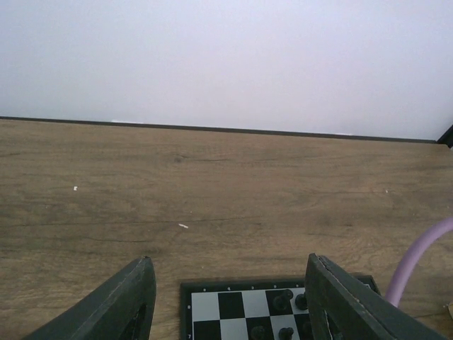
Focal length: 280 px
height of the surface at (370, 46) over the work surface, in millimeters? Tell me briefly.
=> Its height is 208 mm.
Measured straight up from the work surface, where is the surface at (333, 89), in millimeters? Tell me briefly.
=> Its height is 108 mm.
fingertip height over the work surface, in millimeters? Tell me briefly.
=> The tips are 280 mm up.
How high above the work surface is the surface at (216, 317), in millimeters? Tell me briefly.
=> It's 16 mm up.
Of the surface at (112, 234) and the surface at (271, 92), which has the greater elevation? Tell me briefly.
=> It's the surface at (271, 92).
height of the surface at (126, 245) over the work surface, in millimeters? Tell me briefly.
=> It's 0 mm up.
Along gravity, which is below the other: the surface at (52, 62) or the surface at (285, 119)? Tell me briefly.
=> The surface at (285, 119) is lower.
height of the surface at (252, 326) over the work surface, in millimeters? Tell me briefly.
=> Its height is 16 mm.
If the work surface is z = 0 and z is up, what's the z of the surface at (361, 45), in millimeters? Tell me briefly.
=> It's 208 mm up.
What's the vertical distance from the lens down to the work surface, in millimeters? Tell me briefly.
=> It's 370 mm up.
